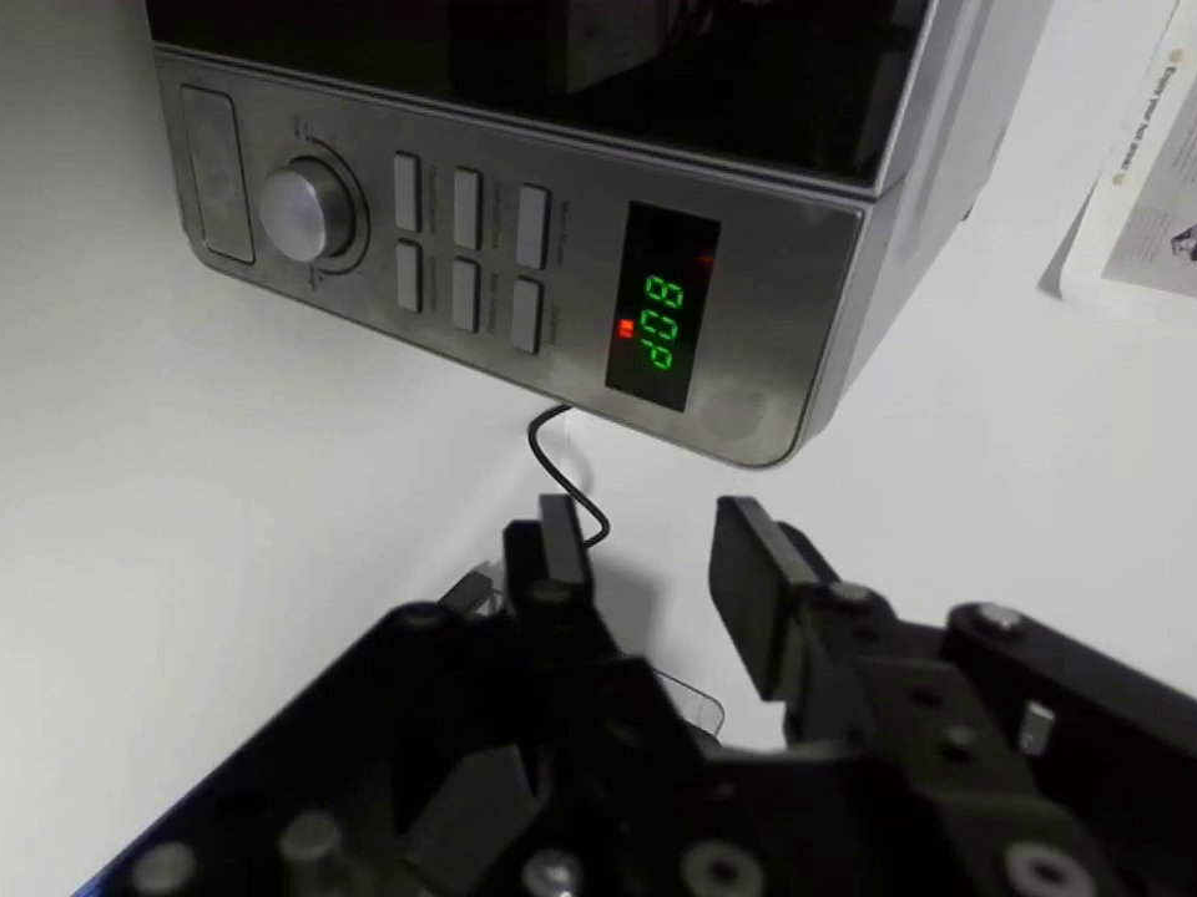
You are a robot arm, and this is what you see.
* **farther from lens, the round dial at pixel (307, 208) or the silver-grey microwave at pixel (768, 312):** the round dial
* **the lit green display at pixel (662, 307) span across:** 2.3 centimeters
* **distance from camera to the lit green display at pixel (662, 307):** 23.1 centimeters
